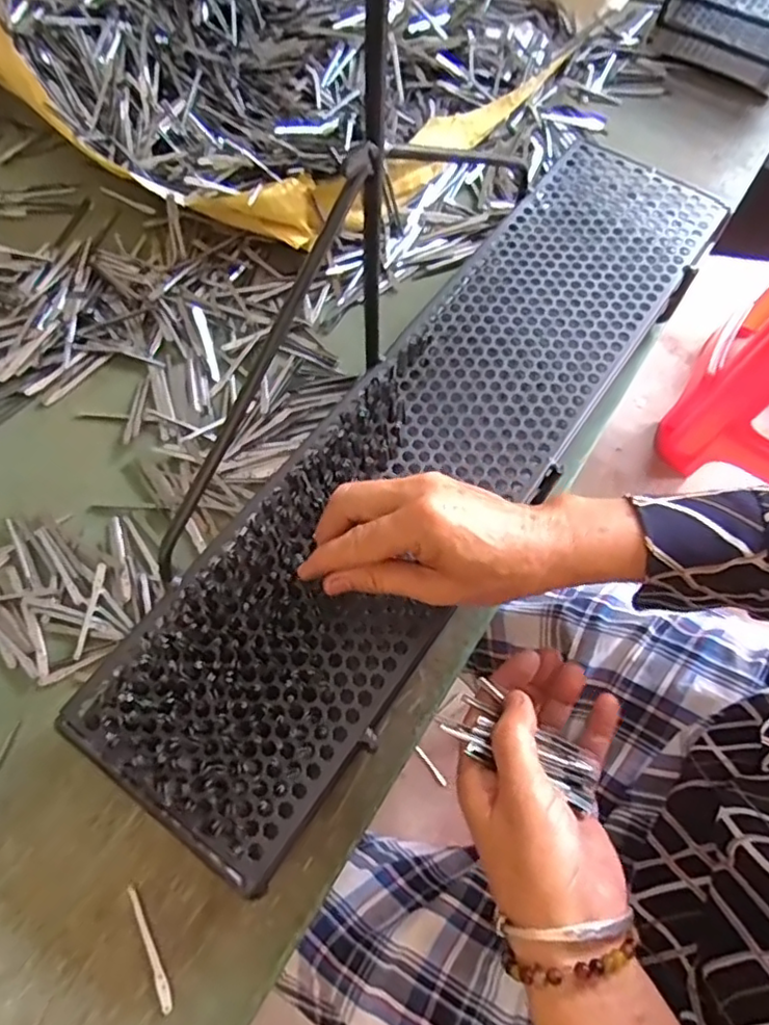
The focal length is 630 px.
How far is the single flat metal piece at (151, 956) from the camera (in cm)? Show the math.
Edge pixels: (133, 885), (170, 1013)
Physical size ≈ 7.5 cm
Size in the image = √((170 − 133)² + (1013 − 885)²) = 133 px
Depth = focal length × physical size ÷ size in the image = 630 × 7.5 ÷ 133 = 35.5 cm
